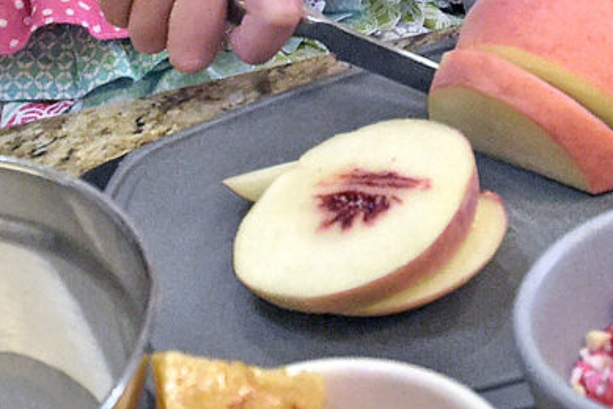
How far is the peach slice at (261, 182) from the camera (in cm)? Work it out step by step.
Edges: (222, 184), (297, 163)
True size ~ 2.7 cm
Apparent size = sqrt((297 - 222)**2 + (184 - 163)**2) = 78 px
Focal length ~ 1410 px
Distance from the camera = focal length * true size / apparent size = 1410 * 2.7 / 78 = 48.8 cm
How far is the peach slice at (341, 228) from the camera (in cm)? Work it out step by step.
Edges: (235, 275), (474, 155)
True size ~ 8.9 cm
Apparent size = sqrt((474 - 235)**2 + (275 - 155)**2) = 267 px
Distance from the camera = focal length * true size / apparent size = 1410 * 8.9 / 267 = 47.0 cm
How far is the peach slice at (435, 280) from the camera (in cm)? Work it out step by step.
Edges: (363, 317), (498, 196)
True size ~ 5.8 cm
Apparent size = sqrt((498 - 363)**2 + (317 - 196)**2) = 181 px
Distance from the camera = focal length * true size / apparent size = 1410 * 5.8 / 181 = 45.2 cm
